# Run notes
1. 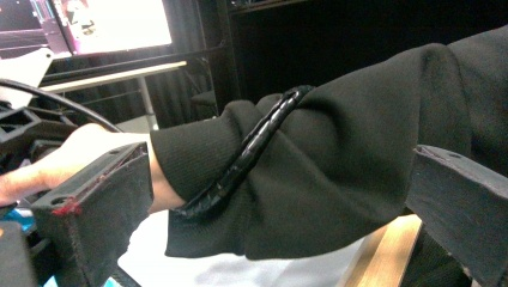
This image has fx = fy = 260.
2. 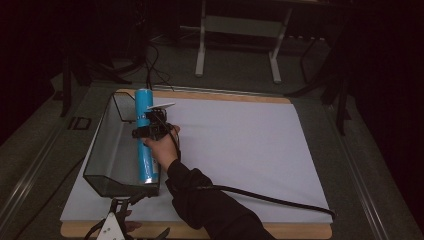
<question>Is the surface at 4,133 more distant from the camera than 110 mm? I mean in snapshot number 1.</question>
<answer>Yes</answer>
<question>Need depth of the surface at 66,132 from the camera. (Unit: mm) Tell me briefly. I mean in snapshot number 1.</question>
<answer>Maybe 219 mm.</answer>
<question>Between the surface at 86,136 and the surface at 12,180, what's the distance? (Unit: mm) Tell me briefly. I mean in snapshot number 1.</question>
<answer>About 56 mm.</answer>
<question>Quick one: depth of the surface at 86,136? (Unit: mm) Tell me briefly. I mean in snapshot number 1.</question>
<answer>198 mm, roughly.</answer>
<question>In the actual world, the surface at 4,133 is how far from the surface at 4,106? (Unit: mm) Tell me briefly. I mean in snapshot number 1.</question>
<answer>Estimated: 33 mm.</answer>
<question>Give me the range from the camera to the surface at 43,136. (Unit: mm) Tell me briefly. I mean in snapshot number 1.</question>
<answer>Depth: 204 mm.</answer>
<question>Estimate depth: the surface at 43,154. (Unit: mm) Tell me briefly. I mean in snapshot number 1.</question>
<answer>Maybe 203 mm.</answer>
